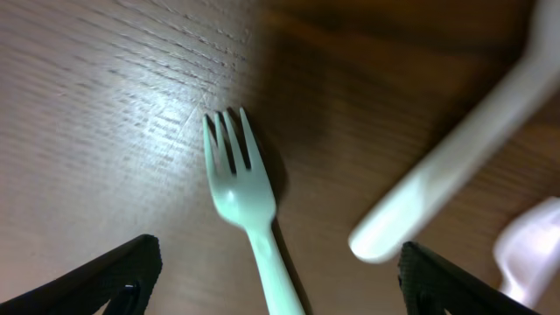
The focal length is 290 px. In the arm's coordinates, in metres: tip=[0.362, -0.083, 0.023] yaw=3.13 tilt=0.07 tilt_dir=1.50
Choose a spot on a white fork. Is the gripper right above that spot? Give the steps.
White fork: pixel (240, 189)
Where the gripper would land: (277, 208)
Offset right in the picture ≈ -0.015 m
Offset up in the picture ≈ 0.011 m
Picture right, in the arm's axes = (cos(yaw), sin(yaw)) = (cos(3.13), sin(3.13)) = (-1.000, 0.012)
Picture up, in the arm's axes = (-sin(yaw), cos(yaw)) = (-0.012, -1.000)
Move = offset right * picture right + offset up * picture up = -0.015 * (-1.000, 0.012) + 0.011 * (-0.012, -1.000) = (0.015, -0.011) m
Target = tip + move = (0.362, -0.083) + (0.015, -0.011) = (0.377, -0.094) m
Length of the move = sqrt(0.015^2 + (-0.011)^2) = 0.019 m
Lined up (within 0.02 m)? 0.019 < 0.02, so yes
